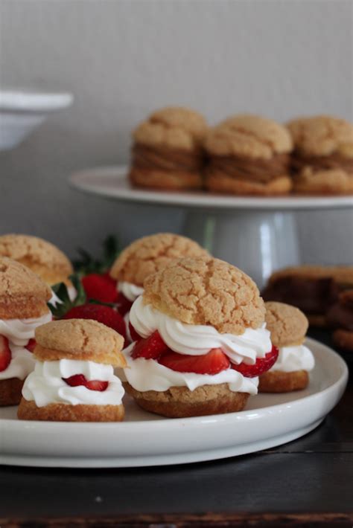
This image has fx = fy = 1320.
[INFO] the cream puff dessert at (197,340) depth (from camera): 66.6 centimetres.
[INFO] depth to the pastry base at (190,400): 66.9 centimetres.
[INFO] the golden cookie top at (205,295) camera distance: 67.3 centimetres.
